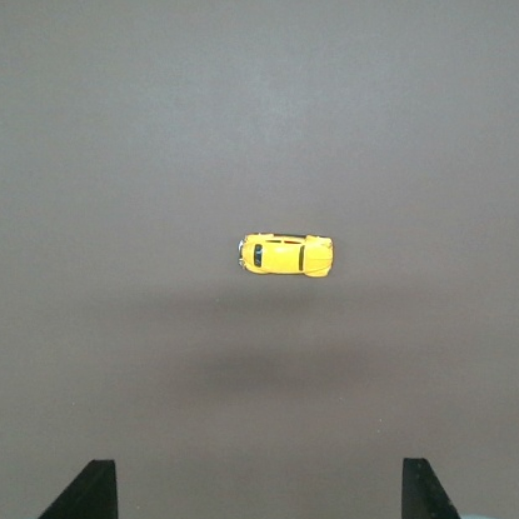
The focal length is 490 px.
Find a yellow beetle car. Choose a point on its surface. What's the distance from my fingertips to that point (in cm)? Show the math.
Where the fingertips would meet: pixel (261, 466), depth: about 16.4 cm
Yellow beetle car: pixel (267, 253), depth: about 55.3 cm
Ahead = object depth - fingertip depth = 55.3 - 16.4 = 38.9 cm
Right of the fingertips: about -1.8 cm
Down from the fingertips: about -9.6 cm
Straight-line distance = sqrt(ahead^2 + right^2 + down^2) = sqrt(38.9^2 + (-1.8)^2 + (-9.6)^2) = 40.1 cm
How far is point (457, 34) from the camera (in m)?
0.54
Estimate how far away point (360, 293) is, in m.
0.60
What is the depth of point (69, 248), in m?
0.57
